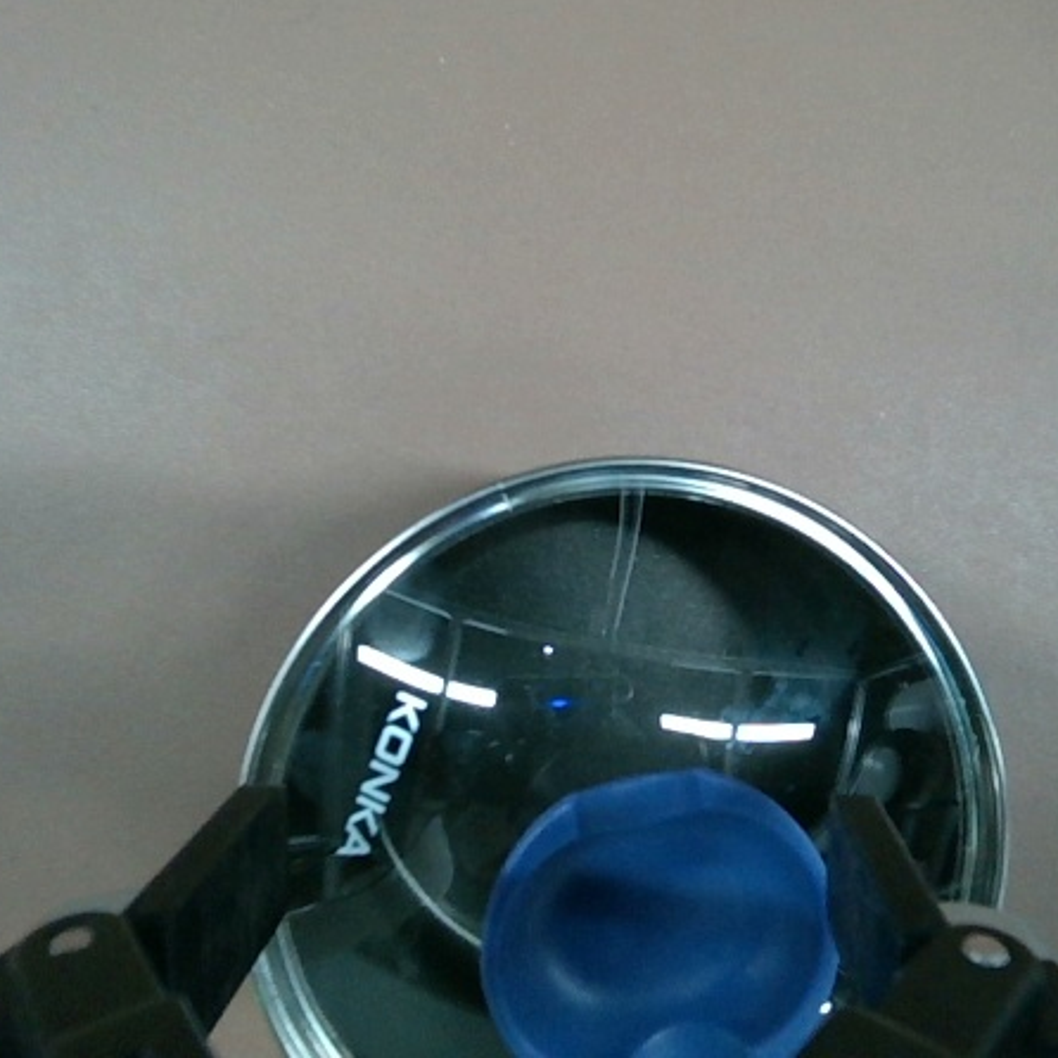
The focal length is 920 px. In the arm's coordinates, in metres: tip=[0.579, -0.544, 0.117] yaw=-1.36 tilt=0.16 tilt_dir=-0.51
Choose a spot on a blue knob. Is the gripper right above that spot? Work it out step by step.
Blue knob: pixel (670, 914)
Spot straight below the gripper: (559, 846)
Error right in the picture ≈ 0.018 m
Error up in the picture ≈ -0.009 m
Picture right, in the arm's axes = (cos(yaw), sin(yaw)) = (cos(-1.36), sin(-1.36)) = (0.209, -0.978)
Picture up, in the arm's axes = (-sin(yaw), cos(yaw)) = (0.978, 0.209)
Move = error right × picture right + error up × picture up = 0.018 × (0.209, -0.978) + (-0.009) × (0.978, 0.209) = (-0.005, -0.019) m
Target = tip + move = (0.579, -0.544) + (-0.005, -0.019) = (0.574, -0.563) m
Distance to move = √((-0.005)² + (-0.019)²) = 0.01965 m
Lined up (within 0.02 m)? 0.01965 < 0.02, so yes
